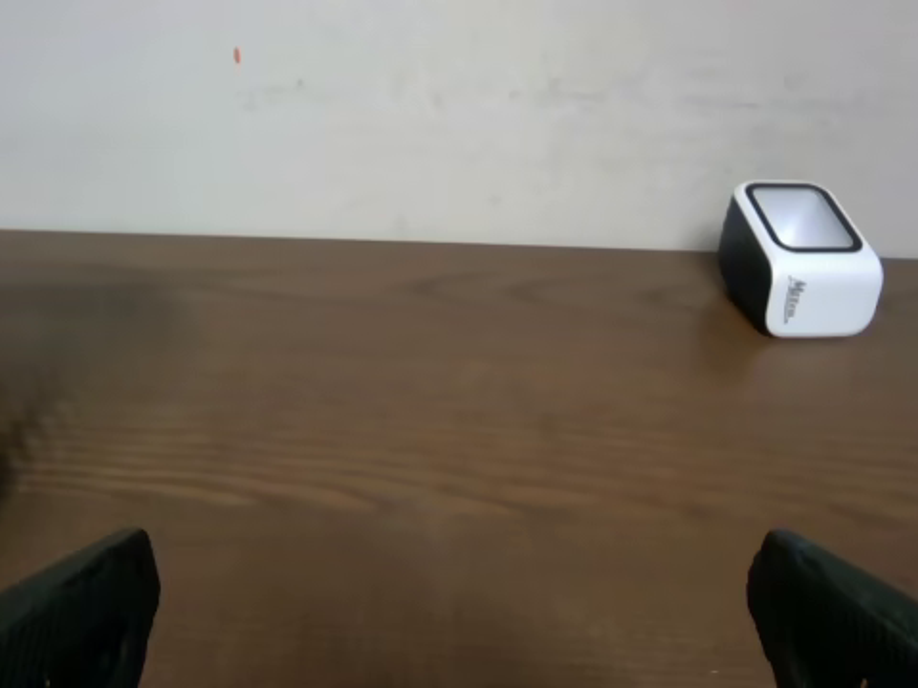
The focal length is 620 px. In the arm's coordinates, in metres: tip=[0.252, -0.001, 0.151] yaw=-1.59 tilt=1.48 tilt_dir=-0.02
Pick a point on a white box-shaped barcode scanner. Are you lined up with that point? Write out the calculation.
White box-shaped barcode scanner: pixel (798, 258)
Spot straight below the gripper: below the picture
Offset right in the picture ≈ 0.253 m
Offset up in the picture ≈ 0.346 m
Picture right, in the arm's axes = (cos(yaw), sin(yaw)) = (cos(-1.59), sin(-1.59)) = (-0.019, -1.000)
Picture up, in the arm's axes = (-sin(yaw), cos(yaw)) = (1.000, -0.019)
Move = offset right × picture right + offset up × picture up = 0.253 × (-0.019, -1.000) + 0.346 × (1.000, -0.019) = (0.341, -0.260) m
New position = tip + move = (0.252, -0.001) + (0.341, -0.260) = (0.593, -0.261) m
Distance to move = √(0.341² + (-0.260)²) = 0.429 m
Lined up (within 0.02 m)? 0.429 ≥ 0.02, so no
